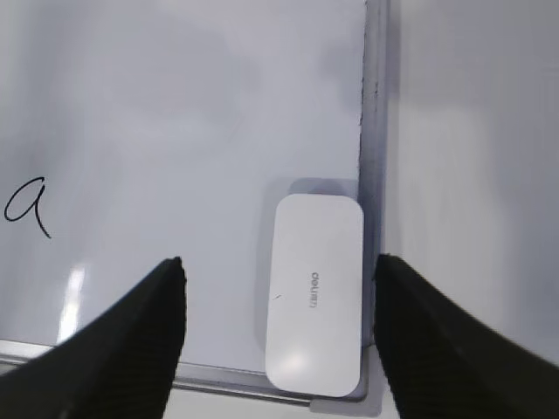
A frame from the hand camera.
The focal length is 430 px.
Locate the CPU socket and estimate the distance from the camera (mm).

no CPU socket in this image

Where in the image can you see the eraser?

x=314, y=292

